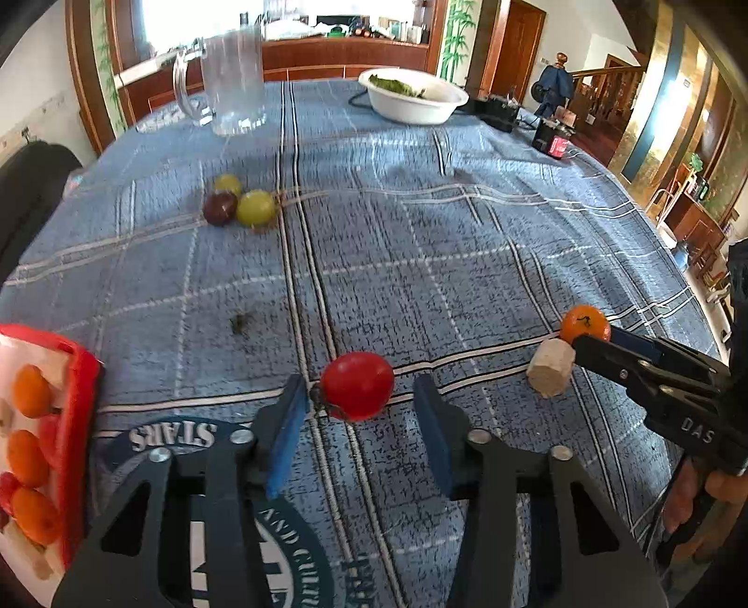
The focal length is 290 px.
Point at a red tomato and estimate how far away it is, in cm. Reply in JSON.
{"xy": [356, 383], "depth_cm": 10.8}
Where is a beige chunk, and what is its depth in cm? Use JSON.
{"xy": [549, 372], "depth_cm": 12.1}
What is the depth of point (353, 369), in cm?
11.1
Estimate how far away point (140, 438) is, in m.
0.101
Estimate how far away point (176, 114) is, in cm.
33.9
